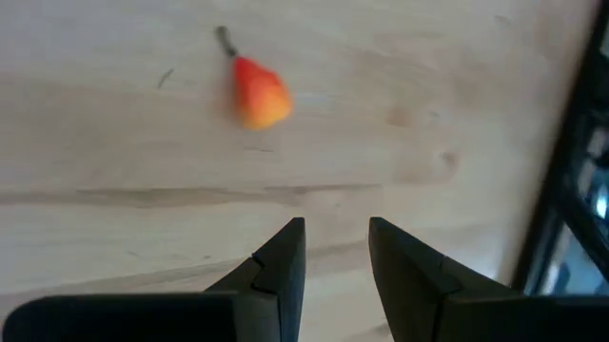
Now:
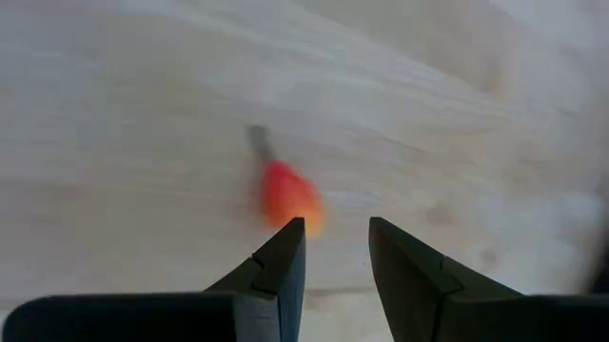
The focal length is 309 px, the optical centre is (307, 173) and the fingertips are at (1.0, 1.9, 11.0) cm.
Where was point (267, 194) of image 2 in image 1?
[239, 92]
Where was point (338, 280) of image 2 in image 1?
[317, 178]
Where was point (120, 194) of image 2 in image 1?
[102, 95]
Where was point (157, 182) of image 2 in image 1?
[136, 83]
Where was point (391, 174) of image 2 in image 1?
[348, 75]
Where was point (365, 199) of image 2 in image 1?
[329, 99]
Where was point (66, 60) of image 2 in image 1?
out of view
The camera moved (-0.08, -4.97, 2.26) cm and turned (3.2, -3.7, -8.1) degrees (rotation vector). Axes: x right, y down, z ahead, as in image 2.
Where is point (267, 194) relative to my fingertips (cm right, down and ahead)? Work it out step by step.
Same point in image 1: (239, 92)
Lens distortion: small
With the camera's turn undone = (239, 92) rotated by (-3.2, 3.7, 8.1) degrees = (271, 104)
Disparity in y = 104 - 194 = -90 px
Pixels from centre = 104 - 173 = -69 px
Depth = (focal length * move down - pixels from centre * move ahead) / disparity = (309 * (-4.97) - (-69) * 2.26) / (-90) = (-1535.73 - (-155.94)) / (-90) = -1379.79 / (-90) = 15.3 cm
Right of the camera = (x - centre x) * depth / focal length = (267 - 307) * 15.3 / 309 = -2.0 cm
Down from the camera = (y - centre y) * depth / focal length = (194 - 173) * 15.3 / 309 = 1.0 cm
Offset = (right, down, depth) - fingertips = (-2.0, 1.0, 15.3) - (1.0, 1.9, 11.0) = (-3.0, -0.9, 4.3) cm
Would closing now pinch that exact spot? no
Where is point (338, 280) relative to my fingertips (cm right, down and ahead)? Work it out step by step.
Same point in image 1: (317, 178)
Lens distortion: small
With the camera's turn undone = (317, 178) rotated by (-3.2, 3.7, 8.1) degrees = (335, 198)
Disparity in y = 198 - 280 = -82 px
Pixels from centre = 198 - 173 = 25 px
Depth = (focal length * move down - pixels from centre * move ahead) / disparity = (309 * (-4.97) - 25 * 2.26) / (-82) = (-1535.73 - 56.5) / (-82) = -1592.23 / (-82) = 19.4 cm
Right of the camera = (x - centre x) * depth / focal length = (338 - 307) * 19.4 / 309 = 1.9 cm
Down from the camera = (y - centre y) * depth / focal length = (280 - 173) * 19.4 / 309 = 6.7 cm
Offset = (right, down, depth) - fingertips = (1.9, 6.7, 19.4) - (1.0, 1.9, 11.0) = (0.9, 4.8, 8.4) cm
Would closing now pinch that exact spot? no
